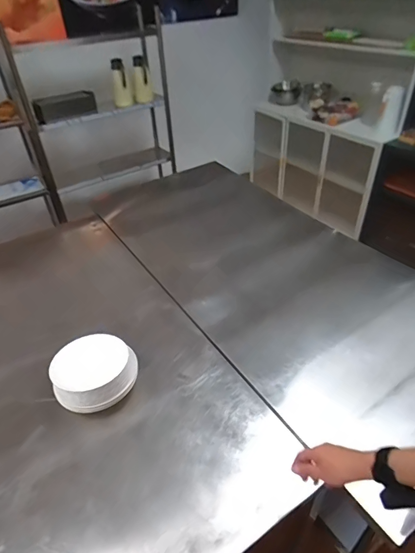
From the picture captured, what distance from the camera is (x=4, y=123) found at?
7.346 feet

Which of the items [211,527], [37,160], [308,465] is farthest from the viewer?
[37,160]

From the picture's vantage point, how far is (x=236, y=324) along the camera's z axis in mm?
1159

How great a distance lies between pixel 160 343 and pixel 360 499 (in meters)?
0.690

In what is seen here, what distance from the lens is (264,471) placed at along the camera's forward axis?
842mm

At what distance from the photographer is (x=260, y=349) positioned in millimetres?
1130

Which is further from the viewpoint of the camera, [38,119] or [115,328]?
[38,119]

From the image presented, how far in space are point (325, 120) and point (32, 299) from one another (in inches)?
90.94

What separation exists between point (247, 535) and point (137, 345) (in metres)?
0.640

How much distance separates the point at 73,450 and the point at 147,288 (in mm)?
562

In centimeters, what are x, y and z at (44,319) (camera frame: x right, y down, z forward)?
(-55.4, 14.8, 125.9)

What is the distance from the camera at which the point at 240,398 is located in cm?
99.5

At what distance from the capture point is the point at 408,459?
1.782 ft

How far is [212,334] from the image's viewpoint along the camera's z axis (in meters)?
1.156

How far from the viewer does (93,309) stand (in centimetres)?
126.8

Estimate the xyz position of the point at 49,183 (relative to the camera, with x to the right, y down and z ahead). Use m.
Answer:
(-1.134, -0.664, 2.660)

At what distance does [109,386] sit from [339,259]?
4.052 feet

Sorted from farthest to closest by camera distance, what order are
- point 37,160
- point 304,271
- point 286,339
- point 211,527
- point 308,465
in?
point 37,160
point 304,271
point 286,339
point 211,527
point 308,465

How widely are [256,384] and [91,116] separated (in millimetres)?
2214

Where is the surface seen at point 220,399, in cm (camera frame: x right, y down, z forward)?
(3.5, 33.0, 99.7)

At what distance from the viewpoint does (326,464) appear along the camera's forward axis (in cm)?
65.1

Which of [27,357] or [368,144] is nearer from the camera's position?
[27,357]

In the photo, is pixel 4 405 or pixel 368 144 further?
pixel 368 144
